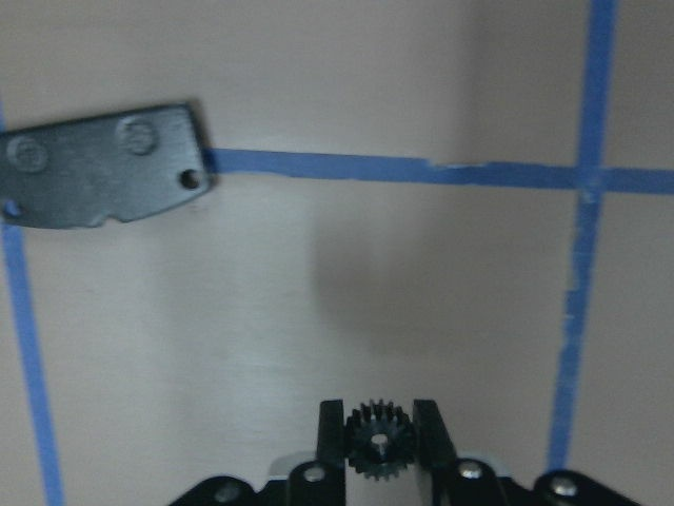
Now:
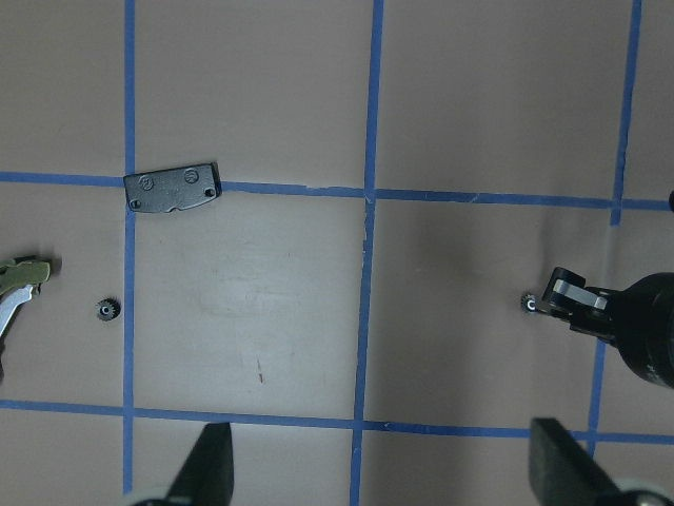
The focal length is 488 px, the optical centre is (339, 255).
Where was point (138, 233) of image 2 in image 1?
[36, 272]
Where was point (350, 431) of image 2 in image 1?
out of view
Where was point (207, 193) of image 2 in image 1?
[186, 180]
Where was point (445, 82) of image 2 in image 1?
out of view
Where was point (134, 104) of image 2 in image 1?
out of view
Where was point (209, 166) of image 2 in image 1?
[181, 110]
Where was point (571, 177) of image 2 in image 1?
out of view
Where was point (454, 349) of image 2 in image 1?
out of view
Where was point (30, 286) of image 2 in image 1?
out of view
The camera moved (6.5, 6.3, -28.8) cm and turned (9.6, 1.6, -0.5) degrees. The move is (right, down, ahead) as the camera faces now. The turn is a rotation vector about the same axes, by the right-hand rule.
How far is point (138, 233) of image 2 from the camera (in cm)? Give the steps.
In image 1: (36, 272)
Lens distortion: small
Corrected for the turn = (36, 272) rotated by (-9.6, -1.6, 0.5) degrees = (10, 353)
Disparity in x = 10 - 138 = -128 px
Pixels from centre = 10 - 339 = -329 px
Depth = (focal length * move right - pixels from centre * move ahead) / disparity = (488 * 6.5 - (-329) * (-28.8)) / (-128) = (3172 - 9475.2) / (-128) = -6303.2 / (-128) = 49.2 cm
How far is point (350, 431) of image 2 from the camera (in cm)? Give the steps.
In image 1: out of view, so can't triangulate
Depth by eye ~ 50.9 cm
